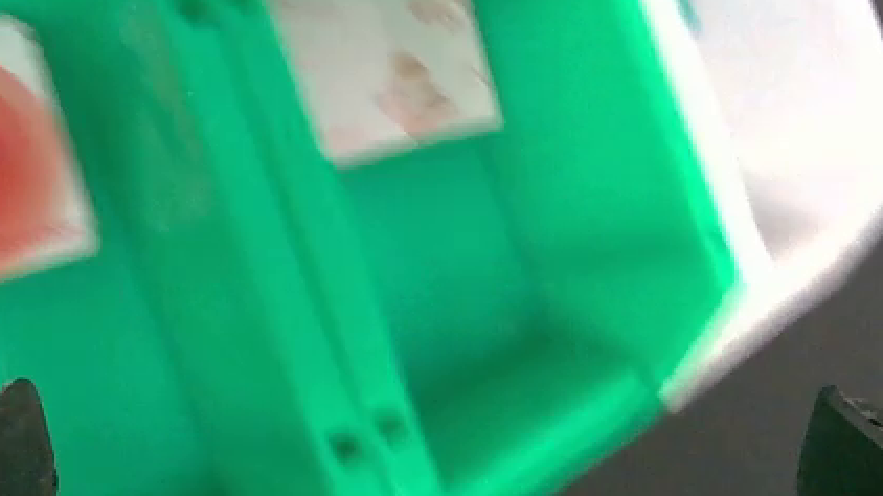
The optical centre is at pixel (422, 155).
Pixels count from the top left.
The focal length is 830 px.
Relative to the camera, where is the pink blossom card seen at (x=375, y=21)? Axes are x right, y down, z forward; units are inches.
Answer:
(-0.5, -1.5, 9.5)
